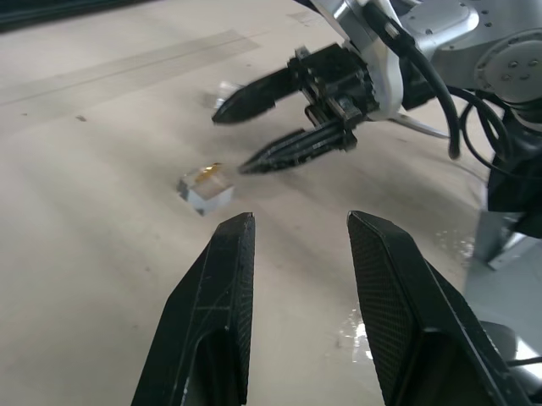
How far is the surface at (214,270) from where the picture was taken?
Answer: 7.1 cm.
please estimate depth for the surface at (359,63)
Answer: 22.4 cm.
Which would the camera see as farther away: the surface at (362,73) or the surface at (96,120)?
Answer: The surface at (96,120).
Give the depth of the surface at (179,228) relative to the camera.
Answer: 23.5 cm.
